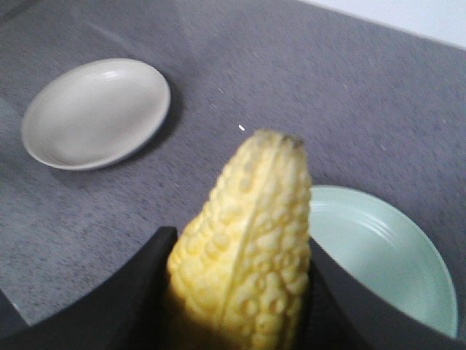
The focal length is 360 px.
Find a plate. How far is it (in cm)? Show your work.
Pixel: (97, 113)
Edge pixels: (26, 149), (165, 80)
Size in the image = √((165 - 26)² + (149 - 80)²) = 155 px
Physical size ≈ 19.7 cm
Depth = focal length · physical size / size in the image = 360 · 19.7 / 155 = 45.8 cm
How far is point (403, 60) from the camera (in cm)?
50.1
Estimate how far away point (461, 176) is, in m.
0.389
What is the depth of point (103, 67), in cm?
54.4
